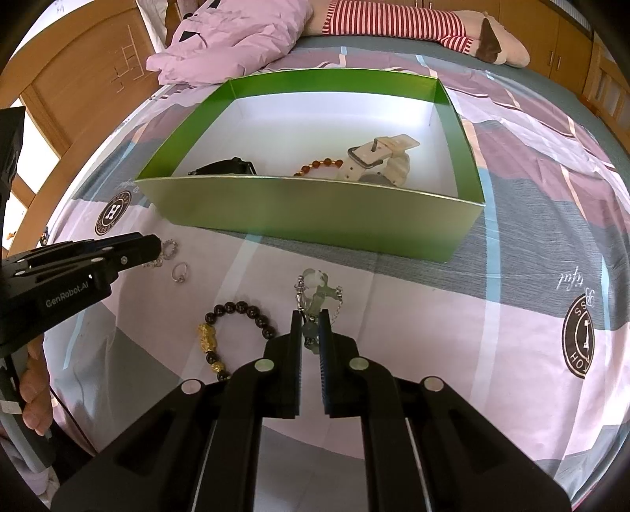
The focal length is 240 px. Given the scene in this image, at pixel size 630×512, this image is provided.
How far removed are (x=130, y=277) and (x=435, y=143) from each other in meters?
0.37

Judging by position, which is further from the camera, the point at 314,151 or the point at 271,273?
the point at 314,151

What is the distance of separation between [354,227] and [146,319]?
20.4 cm

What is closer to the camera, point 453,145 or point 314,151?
point 453,145

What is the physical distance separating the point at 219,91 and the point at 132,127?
1.469ft

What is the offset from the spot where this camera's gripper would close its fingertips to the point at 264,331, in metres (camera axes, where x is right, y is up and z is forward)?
(-0.035, -0.017, 0.037)

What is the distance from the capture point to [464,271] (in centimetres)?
16.8

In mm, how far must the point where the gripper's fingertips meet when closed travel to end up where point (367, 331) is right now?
51

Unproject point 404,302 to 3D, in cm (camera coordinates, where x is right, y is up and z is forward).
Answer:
(6.7, -3.3, 16.5)

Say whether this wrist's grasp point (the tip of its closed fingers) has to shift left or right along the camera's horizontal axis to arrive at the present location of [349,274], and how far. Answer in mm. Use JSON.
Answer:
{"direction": "right", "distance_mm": 28}

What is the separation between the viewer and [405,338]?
0.15 m

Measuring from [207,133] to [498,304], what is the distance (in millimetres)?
358

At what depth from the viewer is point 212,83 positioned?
0.44 metres

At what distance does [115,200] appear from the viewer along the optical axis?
0.29 metres

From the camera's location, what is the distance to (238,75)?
419mm

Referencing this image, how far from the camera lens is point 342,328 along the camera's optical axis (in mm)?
164

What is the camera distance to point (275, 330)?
0.17m

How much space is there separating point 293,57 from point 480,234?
2.037ft

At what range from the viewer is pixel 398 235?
0.16 metres

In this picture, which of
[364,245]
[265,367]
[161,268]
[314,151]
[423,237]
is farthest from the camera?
[314,151]

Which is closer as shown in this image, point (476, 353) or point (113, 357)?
point (476, 353)

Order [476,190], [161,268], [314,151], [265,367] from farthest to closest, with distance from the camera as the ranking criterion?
1. [314,151]
2. [161,268]
3. [476,190]
4. [265,367]

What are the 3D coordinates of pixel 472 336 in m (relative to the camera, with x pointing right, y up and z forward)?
(0.119, -0.059, 0.143)

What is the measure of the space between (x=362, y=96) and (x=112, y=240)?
0.30 meters

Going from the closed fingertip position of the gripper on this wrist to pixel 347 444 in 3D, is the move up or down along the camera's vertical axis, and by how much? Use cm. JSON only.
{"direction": "down", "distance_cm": 8.7}

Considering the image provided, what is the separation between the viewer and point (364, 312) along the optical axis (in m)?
0.17

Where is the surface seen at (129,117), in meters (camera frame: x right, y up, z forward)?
(-0.514, 0.394, 0.454)
